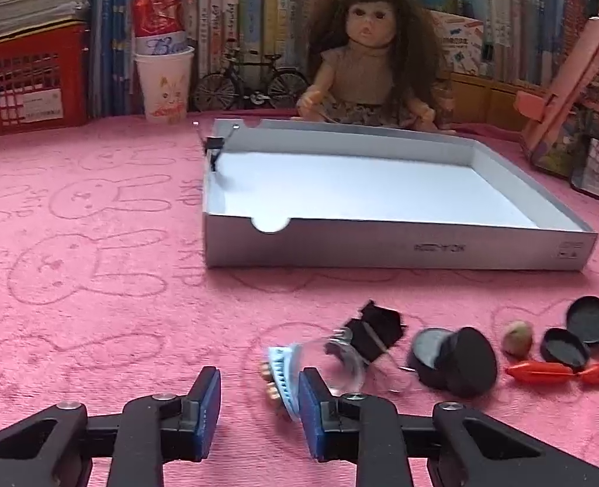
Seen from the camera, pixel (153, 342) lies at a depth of 20.1 cm.
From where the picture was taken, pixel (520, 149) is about 61.3 cm away.
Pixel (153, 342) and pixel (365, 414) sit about 13.7 cm from each other.
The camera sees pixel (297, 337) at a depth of 21.5 cm.
